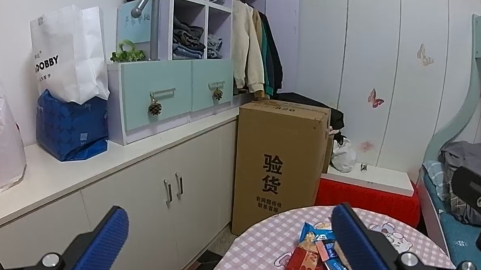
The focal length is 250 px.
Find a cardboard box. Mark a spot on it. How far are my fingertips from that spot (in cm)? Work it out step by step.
Where the fingertips would meet: pixel (228, 201), depth ≈ 13.1 cm
Cardboard box: pixel (281, 138), depth ≈ 120.1 cm
Forward = object depth - fingertip depth = 120.1 - 13.1 = 107.0 cm
Right of the fingertips ≈ 26.1 cm
Down from the fingertips ≈ -3.1 cm
Distance = √(forward² + right² + down²) = √(107.0² + 26.1² + (-3.1)²) = 110.2 cm
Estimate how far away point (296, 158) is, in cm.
119.7
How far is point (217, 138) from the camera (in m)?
1.204
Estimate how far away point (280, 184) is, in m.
1.277
